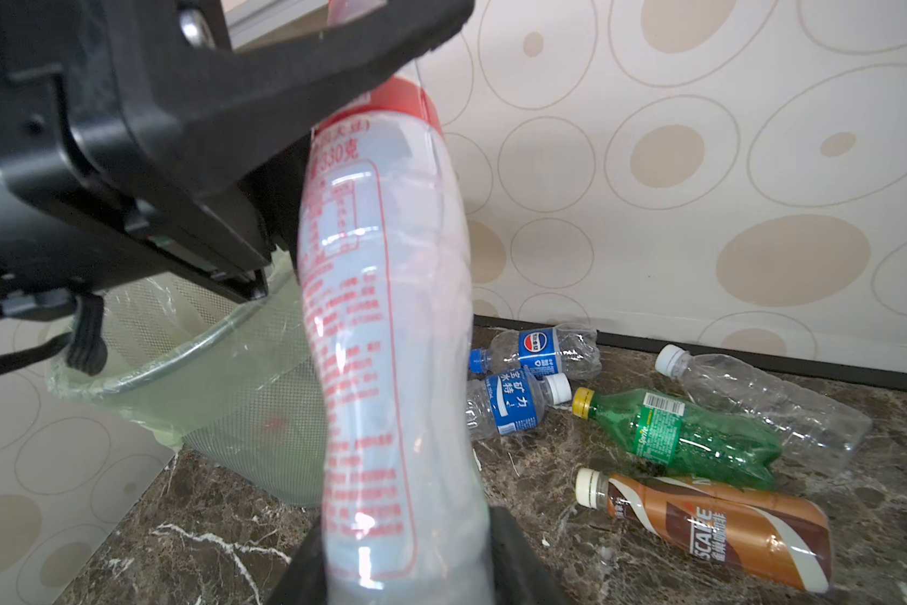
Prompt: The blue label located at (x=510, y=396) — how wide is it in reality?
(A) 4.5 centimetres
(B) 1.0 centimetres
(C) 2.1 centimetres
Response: A

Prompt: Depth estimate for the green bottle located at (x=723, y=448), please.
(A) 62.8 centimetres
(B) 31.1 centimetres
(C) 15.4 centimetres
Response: B

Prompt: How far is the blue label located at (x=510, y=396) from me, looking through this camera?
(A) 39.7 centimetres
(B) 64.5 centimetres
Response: A

